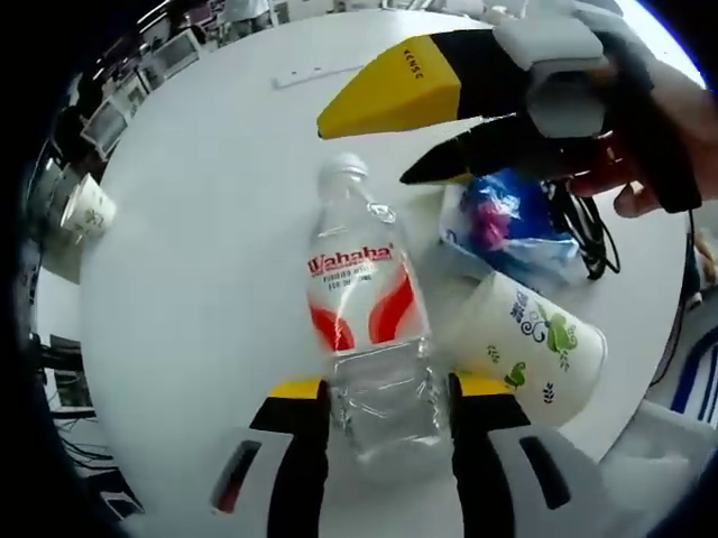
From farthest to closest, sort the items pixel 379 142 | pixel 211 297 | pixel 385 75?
pixel 379 142
pixel 211 297
pixel 385 75

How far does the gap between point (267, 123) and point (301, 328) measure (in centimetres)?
21.6

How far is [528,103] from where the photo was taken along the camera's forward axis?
4.6 centimetres

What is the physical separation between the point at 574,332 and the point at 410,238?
0.121 metres

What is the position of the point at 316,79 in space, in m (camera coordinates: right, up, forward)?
(-0.088, 0.260, 0.224)

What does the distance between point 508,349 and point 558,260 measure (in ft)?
0.257

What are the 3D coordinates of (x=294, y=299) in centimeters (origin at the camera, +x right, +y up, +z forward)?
(-5.8, -1.5, 14.7)

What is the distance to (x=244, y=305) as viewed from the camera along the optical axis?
14.4 cm

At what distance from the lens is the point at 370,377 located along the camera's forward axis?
0.088 m

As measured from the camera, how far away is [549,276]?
145mm

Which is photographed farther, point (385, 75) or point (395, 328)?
point (395, 328)

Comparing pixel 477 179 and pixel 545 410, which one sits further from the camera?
pixel 477 179

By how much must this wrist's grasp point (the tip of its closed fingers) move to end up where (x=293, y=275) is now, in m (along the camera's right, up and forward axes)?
(-0.058, 0.051, 0.027)

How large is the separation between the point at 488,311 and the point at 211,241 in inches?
7.87

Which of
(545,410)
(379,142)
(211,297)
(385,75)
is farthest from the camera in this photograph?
(379,142)

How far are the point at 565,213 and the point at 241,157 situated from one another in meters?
0.292

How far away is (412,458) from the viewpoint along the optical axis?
0.399ft

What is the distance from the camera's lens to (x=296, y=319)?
144mm

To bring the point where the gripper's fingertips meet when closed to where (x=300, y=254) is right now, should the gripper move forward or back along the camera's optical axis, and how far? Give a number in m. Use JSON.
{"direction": "forward", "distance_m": 0.031}

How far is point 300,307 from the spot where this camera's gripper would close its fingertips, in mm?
63

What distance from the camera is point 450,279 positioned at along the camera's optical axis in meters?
0.156

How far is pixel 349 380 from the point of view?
8.8 centimetres

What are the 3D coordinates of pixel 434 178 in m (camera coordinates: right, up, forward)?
(0.031, 0.059, 0.134)

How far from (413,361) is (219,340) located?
137 mm

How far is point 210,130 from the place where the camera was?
194 mm

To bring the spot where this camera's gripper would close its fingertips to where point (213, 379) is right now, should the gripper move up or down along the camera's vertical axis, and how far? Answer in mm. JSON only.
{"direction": "down", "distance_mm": 24}

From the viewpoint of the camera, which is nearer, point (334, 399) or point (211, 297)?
point (334, 399)
